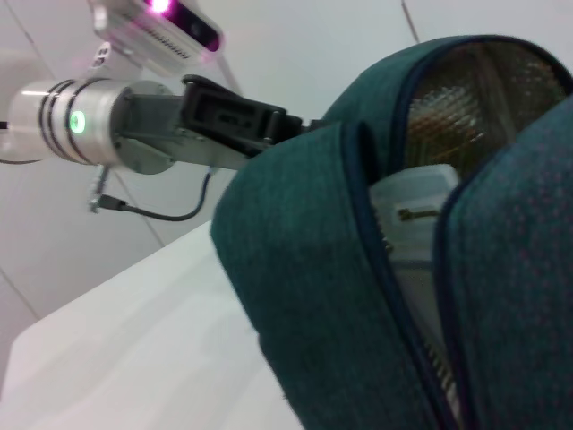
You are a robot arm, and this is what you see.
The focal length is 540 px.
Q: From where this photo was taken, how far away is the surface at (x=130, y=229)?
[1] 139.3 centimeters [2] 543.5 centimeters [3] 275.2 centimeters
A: 1
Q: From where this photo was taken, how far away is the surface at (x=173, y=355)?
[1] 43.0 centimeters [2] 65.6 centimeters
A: 1
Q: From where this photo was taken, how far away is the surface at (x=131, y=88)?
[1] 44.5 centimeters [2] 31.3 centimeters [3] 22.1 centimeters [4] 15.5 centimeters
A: 2
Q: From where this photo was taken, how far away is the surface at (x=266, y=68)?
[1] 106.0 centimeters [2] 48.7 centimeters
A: 1
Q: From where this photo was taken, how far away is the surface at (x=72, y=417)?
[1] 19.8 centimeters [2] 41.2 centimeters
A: 2
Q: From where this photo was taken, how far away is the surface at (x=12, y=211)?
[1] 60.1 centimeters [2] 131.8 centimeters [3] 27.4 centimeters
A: 2
